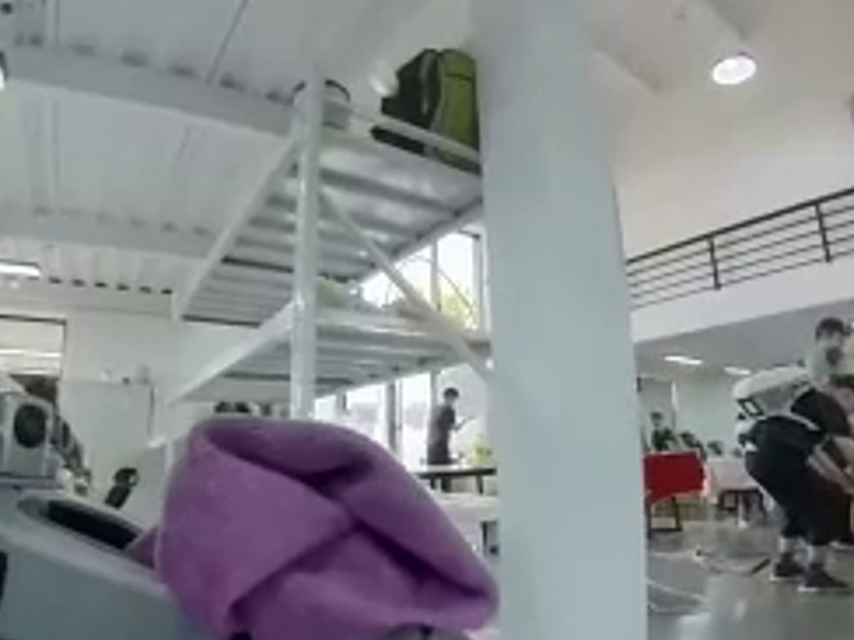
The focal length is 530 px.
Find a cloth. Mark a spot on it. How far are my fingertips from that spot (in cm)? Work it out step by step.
Where the fingertips would meet: at (410, 628), depth: about 10.7 cm
Cloth: at (292, 533), depth: about 14.0 cm
Forward = object depth - fingertip depth = 14.0 - 10.7 = 3.3 cm
Right of the fingertips: about -3.5 cm
Down from the fingertips: about -1.0 cm
Distance = sqrt(forward^2 + right^2 + down^2) = sqrt(3.3^2 + (-3.5)^2 + (-1.0)^2) = 4.9 cm
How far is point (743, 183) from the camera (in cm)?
599.1
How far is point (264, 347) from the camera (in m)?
1.222
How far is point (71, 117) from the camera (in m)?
2.308
